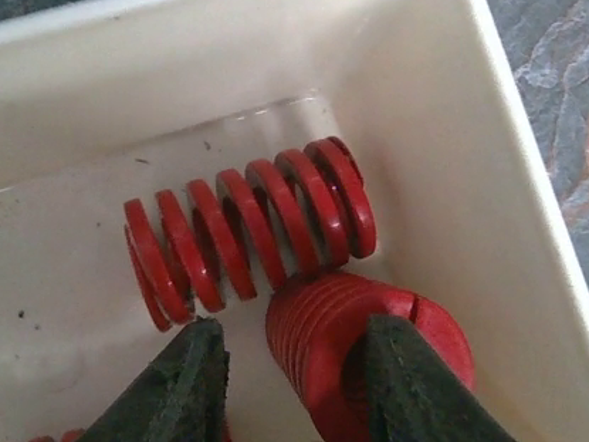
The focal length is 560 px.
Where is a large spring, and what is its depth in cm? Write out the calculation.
Pixel: (307, 196)
Edge pixels: (135, 269), (364, 193)
Apparent size = √((364 − 135)² + (269 − 193)²) = 241 px
True size ≈ 5.1 cm
Depth = focal length × true size ÷ apparent size = 560 × 5.1 ÷ 241 = 11.9 cm
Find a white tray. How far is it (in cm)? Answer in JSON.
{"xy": [20, 128], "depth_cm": 10.4}
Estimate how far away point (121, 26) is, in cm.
7.9
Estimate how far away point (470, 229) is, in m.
0.10
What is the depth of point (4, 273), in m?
0.13
